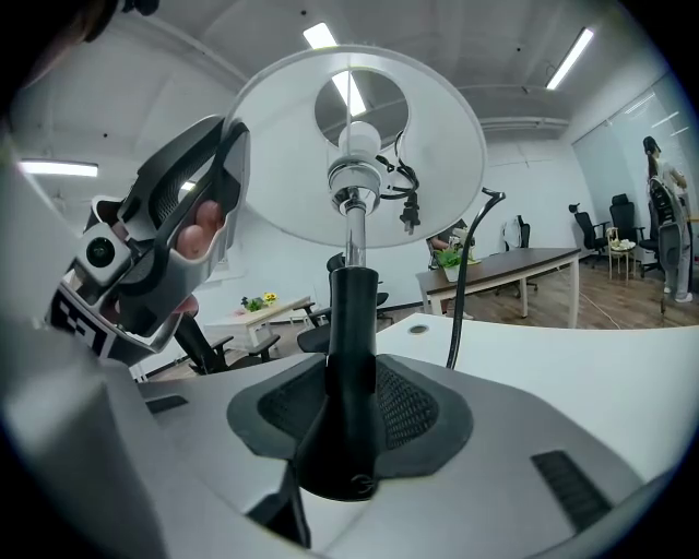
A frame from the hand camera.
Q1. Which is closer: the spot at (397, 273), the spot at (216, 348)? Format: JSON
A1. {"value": "spot at (216, 348)"}

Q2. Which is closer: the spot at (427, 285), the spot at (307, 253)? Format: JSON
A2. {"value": "spot at (427, 285)"}

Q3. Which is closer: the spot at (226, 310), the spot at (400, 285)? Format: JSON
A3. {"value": "spot at (400, 285)"}

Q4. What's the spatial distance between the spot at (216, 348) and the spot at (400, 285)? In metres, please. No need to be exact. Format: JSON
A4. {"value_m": 2.8}

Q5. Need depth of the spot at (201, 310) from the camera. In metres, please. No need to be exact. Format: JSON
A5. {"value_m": 3.0}

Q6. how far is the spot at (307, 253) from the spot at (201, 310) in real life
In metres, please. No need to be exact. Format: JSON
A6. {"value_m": 2.8}

